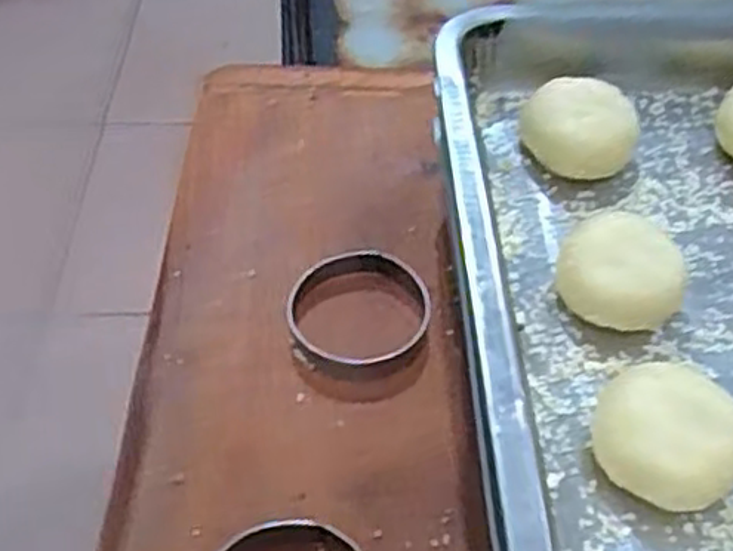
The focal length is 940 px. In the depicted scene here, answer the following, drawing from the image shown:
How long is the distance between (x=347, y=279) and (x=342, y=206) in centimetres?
6.7

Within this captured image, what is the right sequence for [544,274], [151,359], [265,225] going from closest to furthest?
[544,274], [151,359], [265,225]

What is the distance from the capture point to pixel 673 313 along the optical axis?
1.245 ft

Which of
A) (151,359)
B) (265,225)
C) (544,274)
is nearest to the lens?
(544,274)

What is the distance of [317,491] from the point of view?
40.2 cm

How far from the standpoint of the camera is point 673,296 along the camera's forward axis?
0.377 meters

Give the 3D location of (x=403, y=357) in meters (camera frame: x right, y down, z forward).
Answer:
(0.017, 0.038, 0.436)

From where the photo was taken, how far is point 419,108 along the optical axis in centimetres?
57.1

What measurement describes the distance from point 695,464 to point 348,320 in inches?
7.52

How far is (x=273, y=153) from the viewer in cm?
54.9

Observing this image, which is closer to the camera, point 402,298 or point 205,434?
point 205,434

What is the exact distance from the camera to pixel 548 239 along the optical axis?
418 mm

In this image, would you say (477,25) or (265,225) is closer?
(477,25)

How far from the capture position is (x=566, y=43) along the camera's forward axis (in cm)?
46.6

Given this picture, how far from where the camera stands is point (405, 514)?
1.284ft

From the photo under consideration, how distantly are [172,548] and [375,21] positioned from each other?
515mm

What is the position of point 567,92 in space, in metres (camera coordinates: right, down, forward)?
(0.093, -0.085, 0.430)

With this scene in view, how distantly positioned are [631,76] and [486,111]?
8.2 cm

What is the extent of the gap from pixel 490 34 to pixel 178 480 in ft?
0.831

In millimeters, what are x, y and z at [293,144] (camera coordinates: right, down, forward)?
(-43, -77, 556)

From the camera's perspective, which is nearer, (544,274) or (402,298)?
(544,274)

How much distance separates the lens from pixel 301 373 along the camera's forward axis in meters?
0.439

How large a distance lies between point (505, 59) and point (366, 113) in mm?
128
